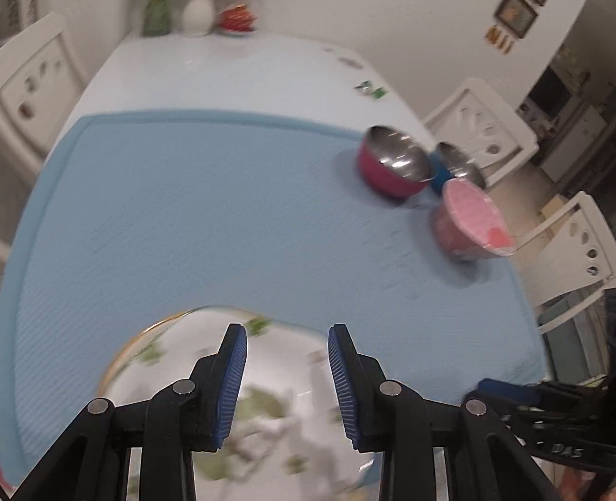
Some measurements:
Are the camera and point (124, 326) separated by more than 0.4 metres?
no
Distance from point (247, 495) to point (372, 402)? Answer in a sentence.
The Euclidean distance from point (372, 402) to point (247, 495) measures 0.175 metres.
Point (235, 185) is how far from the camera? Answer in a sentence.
The picture puts point (235, 185) at a depth of 0.337 metres.
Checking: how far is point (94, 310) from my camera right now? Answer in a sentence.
In this image, the depth of point (94, 310) is roughly 0.208 metres.
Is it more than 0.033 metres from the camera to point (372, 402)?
yes
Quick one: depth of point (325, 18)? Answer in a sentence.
Measured from the camera, point (325, 18) is 0.755 metres away.
